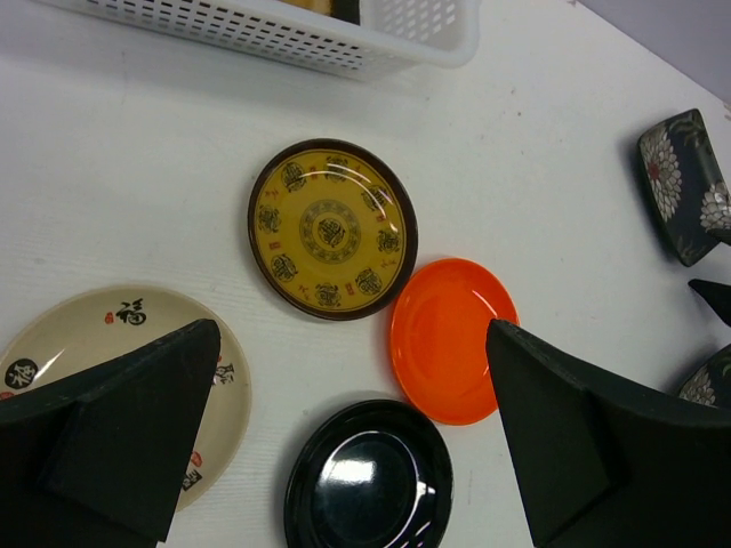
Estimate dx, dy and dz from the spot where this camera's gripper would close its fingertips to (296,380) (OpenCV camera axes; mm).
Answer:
(-50, 61, 194)

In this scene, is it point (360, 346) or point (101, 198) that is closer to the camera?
point (101, 198)

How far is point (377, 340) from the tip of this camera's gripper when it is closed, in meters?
0.233

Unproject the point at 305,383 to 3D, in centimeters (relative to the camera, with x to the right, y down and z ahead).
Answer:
(-4.9, 8.0, 34.6)

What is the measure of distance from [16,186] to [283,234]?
17.3cm

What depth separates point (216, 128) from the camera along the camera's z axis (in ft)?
1.115

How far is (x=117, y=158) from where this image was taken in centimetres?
30.6

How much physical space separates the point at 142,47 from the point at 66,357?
0.225 metres

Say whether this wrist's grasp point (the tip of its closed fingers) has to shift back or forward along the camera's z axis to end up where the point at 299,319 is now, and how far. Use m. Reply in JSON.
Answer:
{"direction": "forward", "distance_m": 0.202}

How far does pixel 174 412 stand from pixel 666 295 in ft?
2.120

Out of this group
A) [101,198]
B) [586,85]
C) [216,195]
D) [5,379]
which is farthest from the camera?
[586,85]

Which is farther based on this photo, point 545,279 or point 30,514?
point 545,279

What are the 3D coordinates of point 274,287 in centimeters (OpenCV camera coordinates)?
(-6.9, 0.5, 32.6)

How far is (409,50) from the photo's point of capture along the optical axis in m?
0.310

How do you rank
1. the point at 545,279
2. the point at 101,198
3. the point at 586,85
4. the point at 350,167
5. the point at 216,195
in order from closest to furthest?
the point at 101,198 < the point at 216,195 < the point at 350,167 < the point at 545,279 < the point at 586,85

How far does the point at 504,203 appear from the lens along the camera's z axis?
46.9 cm

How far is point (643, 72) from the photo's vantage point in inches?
24.92

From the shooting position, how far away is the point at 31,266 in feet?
0.906

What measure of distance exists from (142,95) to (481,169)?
31.4cm

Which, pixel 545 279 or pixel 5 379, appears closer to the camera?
pixel 5 379

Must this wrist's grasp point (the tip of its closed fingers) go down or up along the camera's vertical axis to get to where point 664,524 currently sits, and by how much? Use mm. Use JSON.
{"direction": "down", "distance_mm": 20}

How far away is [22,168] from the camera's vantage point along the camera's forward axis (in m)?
0.280

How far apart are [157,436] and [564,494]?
0.094 m

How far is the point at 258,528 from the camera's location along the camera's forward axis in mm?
317

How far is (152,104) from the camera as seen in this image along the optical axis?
32.1cm

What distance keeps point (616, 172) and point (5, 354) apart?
64.0 cm

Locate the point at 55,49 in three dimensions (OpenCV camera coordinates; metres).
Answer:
(-0.211, -0.155, 0.297)
